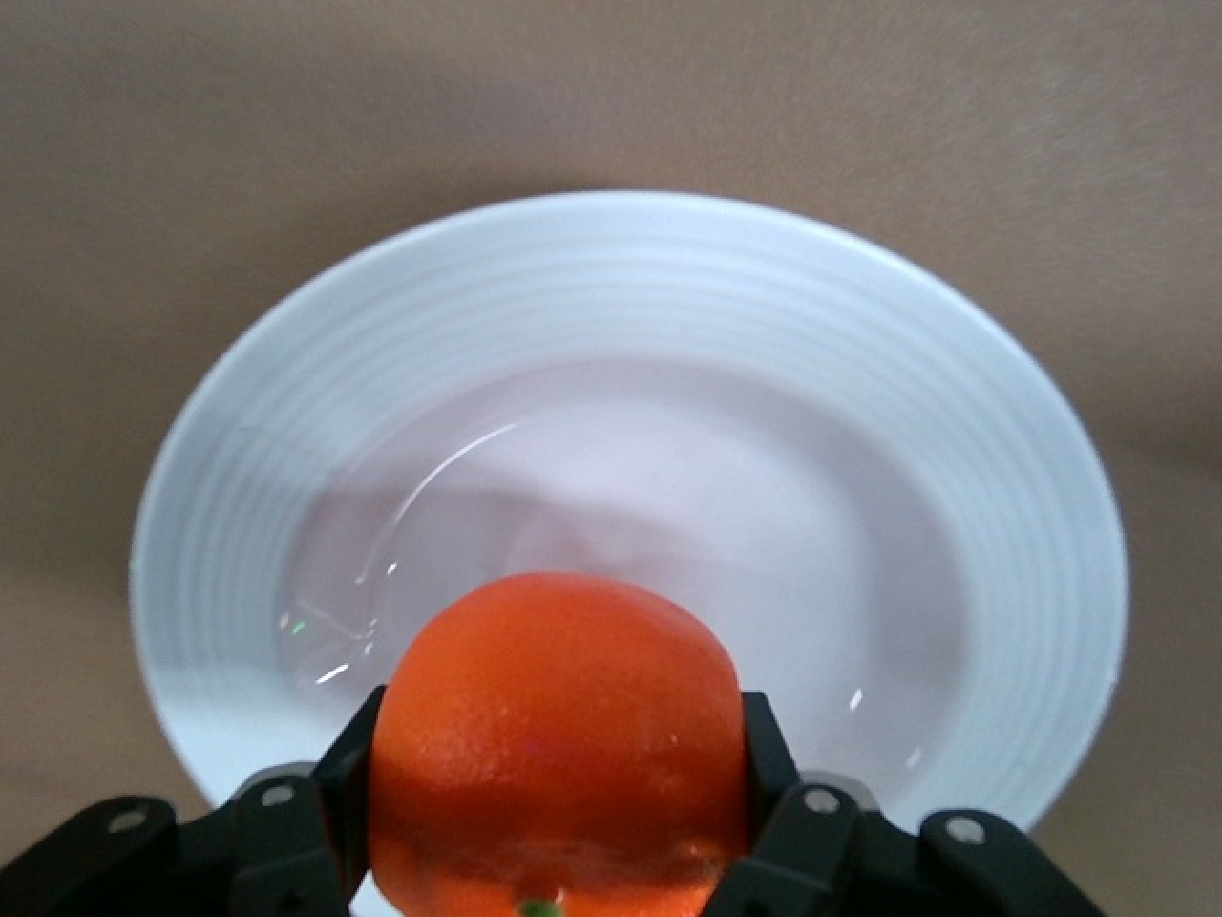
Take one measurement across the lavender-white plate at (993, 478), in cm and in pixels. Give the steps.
Actual size ≈ 20.1 cm
Edge pixels: (147, 485), (1120, 525)
Size in pixels = sqrt((1120 - 147)^2 + (525 - 485)^2) = 974 px
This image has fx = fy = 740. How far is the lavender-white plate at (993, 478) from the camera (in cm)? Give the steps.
Distance = focal length * actual size / size in pixels = 740 * 20.1 / 974 = 15.3 cm
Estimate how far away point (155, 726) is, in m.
0.21
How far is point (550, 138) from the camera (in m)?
0.15
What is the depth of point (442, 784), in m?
0.12
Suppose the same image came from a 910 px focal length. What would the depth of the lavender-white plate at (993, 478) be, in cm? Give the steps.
Distance = focal length * actual size / size in pixels = 910 * 20.1 / 974 = 18.8 cm
